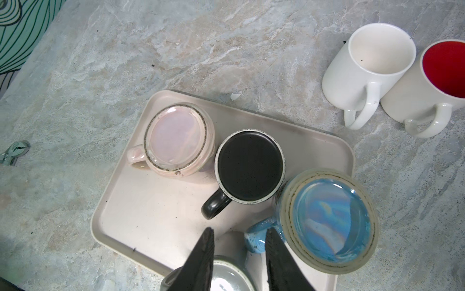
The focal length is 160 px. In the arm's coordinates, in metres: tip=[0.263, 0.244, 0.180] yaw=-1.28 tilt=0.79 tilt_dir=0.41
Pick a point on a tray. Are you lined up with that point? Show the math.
Tray: pixel (150, 201)
Going straight down, the gripper lands at: (250, 214)
Offset right in the picture ≈ -0.168 m
Offset up in the picture ≈ 0.017 m
Picture right, in the arm's axes = (cos(yaw), sin(yaw)) = (cos(-1.28), sin(-1.28)) = (0.287, -0.958)
Picture up, in the arm's axes = (-sin(yaw), cos(yaw)) = (0.958, 0.287)
Move = offset right · picture right + offset up · picture up = -0.168 · (0.287, -0.958) + 0.017 · (0.958, 0.287) = (-0.032, 0.166) m
Goal = tip + move = (0.263, 0.244) + (-0.032, 0.166) = (0.231, 0.410) m
Distance to move = √((-0.032)² + 0.166²) = 0.169 m
Lined up (within 0.02 m)? 0.169 ≥ 0.02, so no
